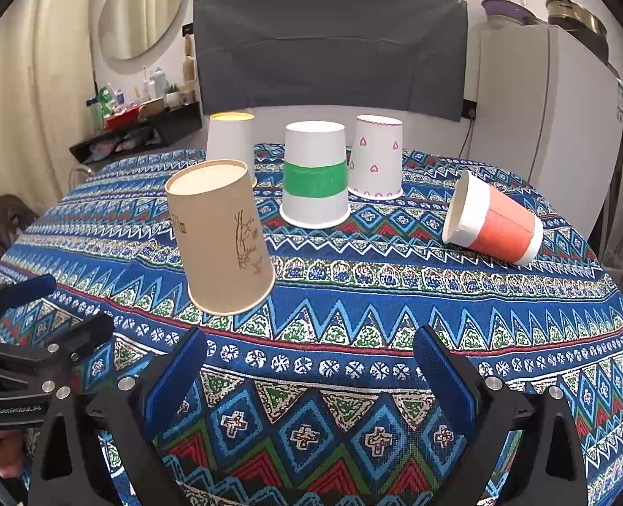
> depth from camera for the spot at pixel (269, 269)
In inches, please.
roughly 7.2 in
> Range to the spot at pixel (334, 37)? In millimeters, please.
roughly 757 mm
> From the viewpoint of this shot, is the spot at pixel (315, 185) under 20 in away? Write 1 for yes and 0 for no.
1
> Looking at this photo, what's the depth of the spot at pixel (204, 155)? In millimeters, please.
roughly 433 mm
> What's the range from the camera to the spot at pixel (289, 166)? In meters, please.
roughly 0.224 m
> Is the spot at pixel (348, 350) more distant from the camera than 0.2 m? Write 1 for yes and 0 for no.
0
